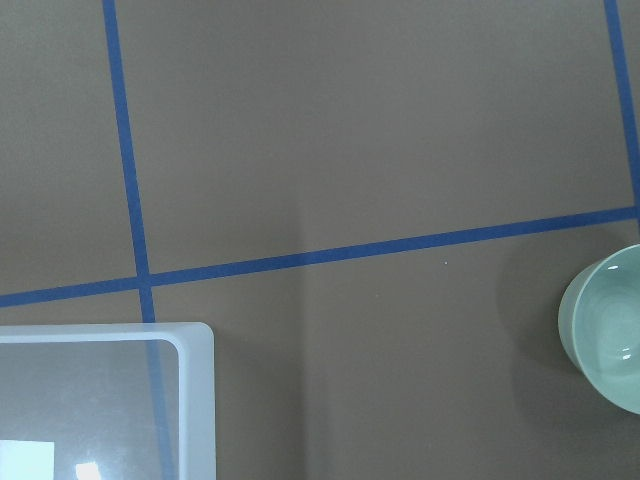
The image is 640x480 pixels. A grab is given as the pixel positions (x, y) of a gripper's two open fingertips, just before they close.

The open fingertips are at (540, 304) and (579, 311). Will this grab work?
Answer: Yes

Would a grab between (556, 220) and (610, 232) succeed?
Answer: No

